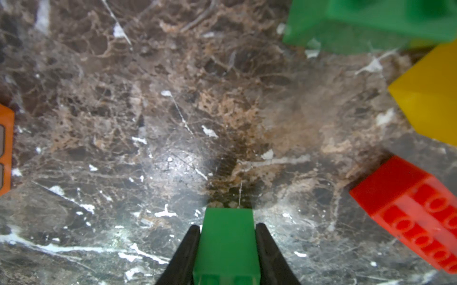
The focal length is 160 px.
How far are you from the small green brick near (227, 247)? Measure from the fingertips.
I estimate 11 millimeters.
